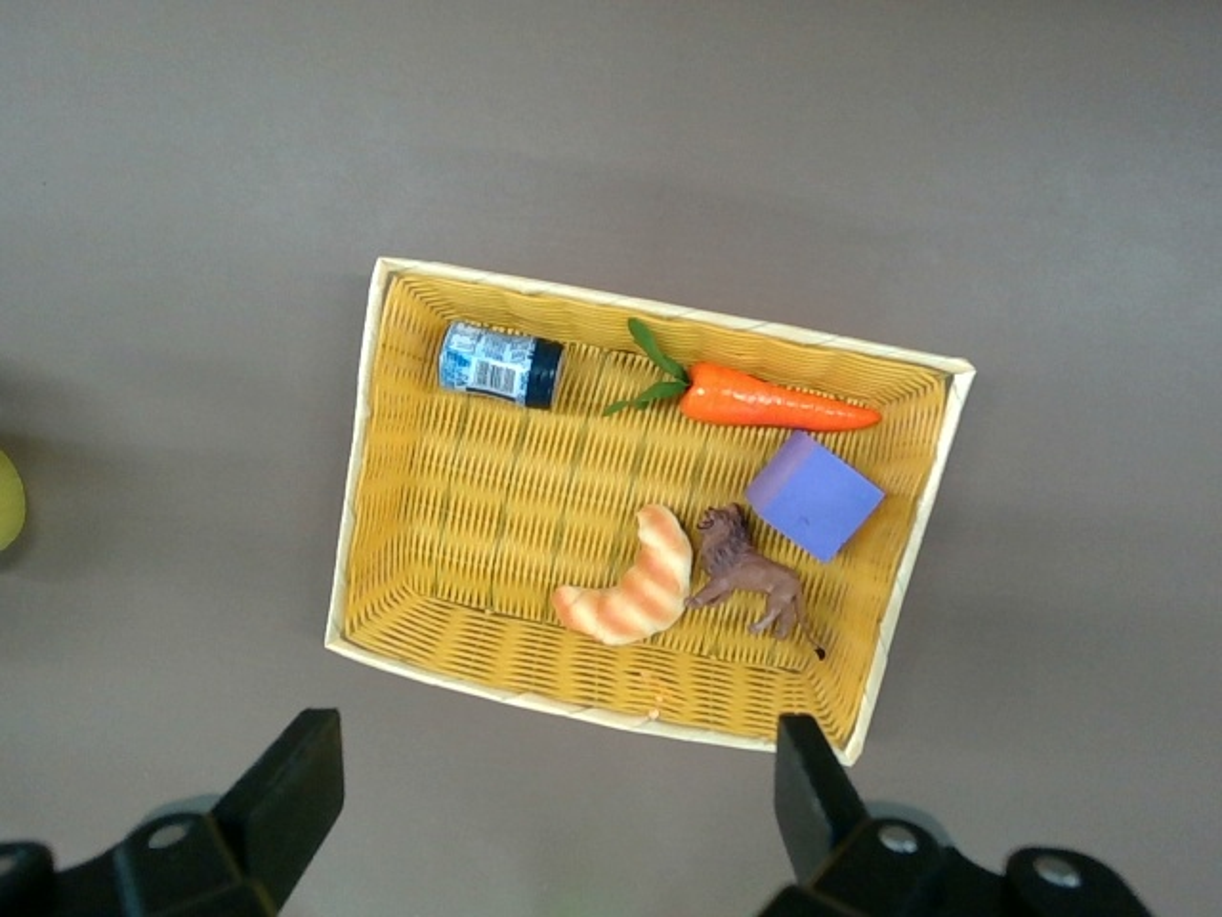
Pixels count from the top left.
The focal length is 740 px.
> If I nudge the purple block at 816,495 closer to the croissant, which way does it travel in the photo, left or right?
Left
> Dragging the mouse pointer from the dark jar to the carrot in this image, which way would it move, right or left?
Right
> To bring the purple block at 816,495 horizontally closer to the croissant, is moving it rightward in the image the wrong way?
Yes
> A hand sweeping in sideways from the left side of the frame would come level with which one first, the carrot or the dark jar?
The dark jar
